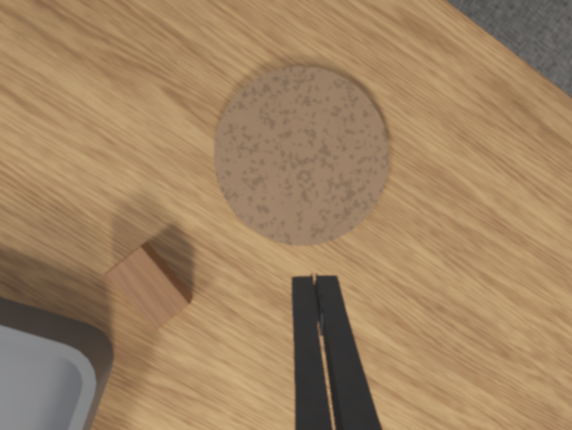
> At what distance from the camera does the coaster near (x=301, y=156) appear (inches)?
~9.6in
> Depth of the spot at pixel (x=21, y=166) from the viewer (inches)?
~9.1in
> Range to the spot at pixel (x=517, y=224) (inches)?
~10.5in
